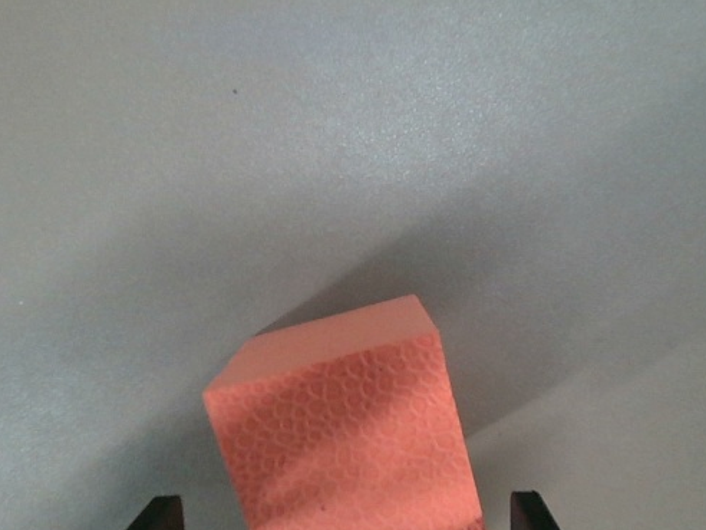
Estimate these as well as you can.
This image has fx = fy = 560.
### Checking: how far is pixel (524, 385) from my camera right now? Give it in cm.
19.4 cm from the camera.

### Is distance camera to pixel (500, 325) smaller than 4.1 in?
no

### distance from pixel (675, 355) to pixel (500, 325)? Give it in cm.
I get 6.6 cm.

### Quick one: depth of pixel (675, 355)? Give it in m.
I'd estimate 0.192 m.

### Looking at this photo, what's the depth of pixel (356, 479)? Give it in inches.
Roughly 5.3 in from the viewpoint.

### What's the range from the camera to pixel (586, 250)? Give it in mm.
189 mm.

